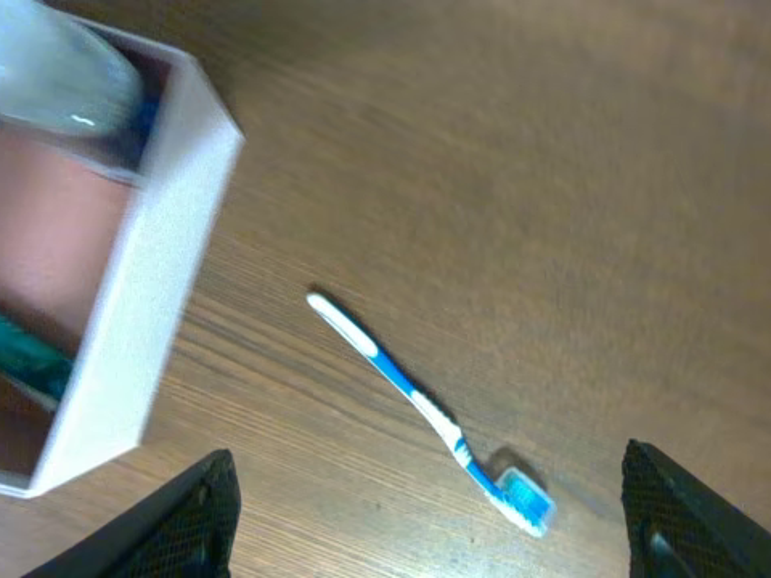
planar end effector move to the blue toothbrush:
Right 6.1 centimeters, down 16.7 centimeters.
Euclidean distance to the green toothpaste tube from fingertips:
28.3 centimeters.
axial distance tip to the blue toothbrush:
15.5 centimeters.
